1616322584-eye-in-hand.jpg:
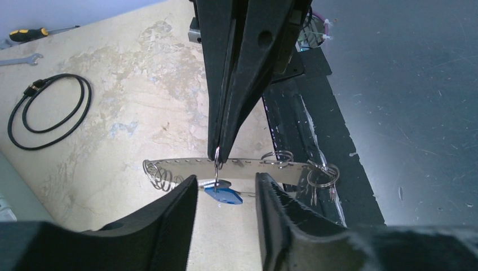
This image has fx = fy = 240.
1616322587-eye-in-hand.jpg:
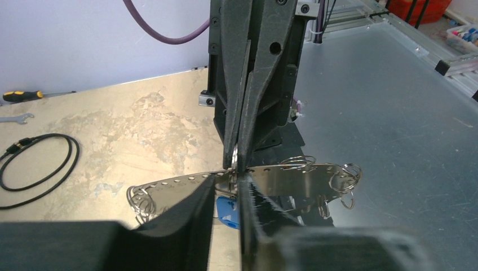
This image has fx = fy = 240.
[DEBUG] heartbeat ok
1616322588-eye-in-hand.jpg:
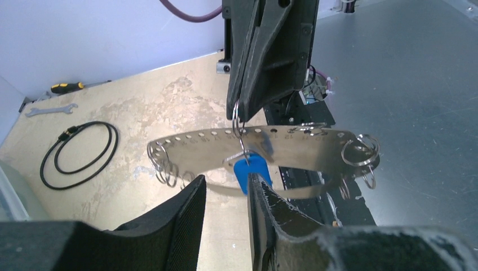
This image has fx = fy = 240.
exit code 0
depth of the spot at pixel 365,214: 0.353 meters
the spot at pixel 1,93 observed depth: 0.710 meters
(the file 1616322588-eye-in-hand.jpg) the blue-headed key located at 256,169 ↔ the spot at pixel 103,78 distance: 0.799 meters
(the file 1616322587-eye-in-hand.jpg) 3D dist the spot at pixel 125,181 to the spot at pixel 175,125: 0.161 meters
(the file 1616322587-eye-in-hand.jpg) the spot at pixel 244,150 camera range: 0.133 meters
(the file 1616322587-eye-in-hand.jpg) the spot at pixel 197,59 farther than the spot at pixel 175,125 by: 0.170 meters
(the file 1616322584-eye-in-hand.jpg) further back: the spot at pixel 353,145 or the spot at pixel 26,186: the spot at pixel 26,186
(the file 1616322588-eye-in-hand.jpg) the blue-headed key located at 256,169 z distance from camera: 0.146 meters
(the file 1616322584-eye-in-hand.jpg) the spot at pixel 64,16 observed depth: 0.648 meters
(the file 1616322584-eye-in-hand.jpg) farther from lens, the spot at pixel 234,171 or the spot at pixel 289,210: the spot at pixel 234,171
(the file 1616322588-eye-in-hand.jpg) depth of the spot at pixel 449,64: 0.486 meters
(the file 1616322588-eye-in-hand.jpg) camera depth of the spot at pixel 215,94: 0.587 meters
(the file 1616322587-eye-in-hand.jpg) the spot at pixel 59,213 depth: 0.429 meters
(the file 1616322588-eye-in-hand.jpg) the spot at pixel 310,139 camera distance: 0.147 meters
